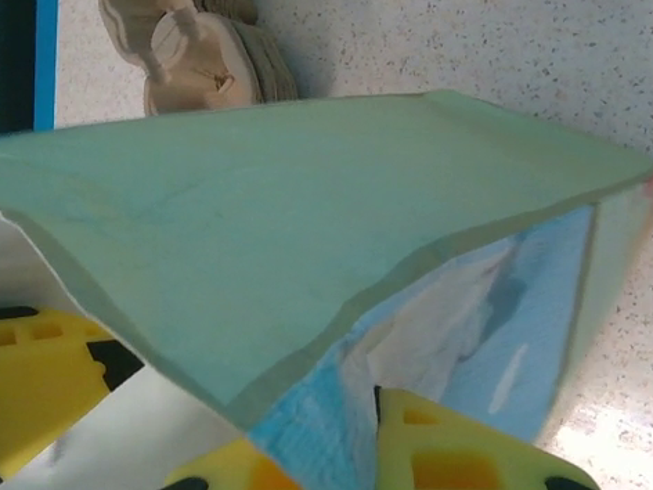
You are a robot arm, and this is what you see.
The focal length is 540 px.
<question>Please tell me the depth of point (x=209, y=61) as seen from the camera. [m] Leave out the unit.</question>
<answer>0.400</answer>
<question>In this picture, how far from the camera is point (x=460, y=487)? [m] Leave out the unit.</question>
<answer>0.072</answer>
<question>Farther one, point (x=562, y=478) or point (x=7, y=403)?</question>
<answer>point (x=7, y=403)</answer>
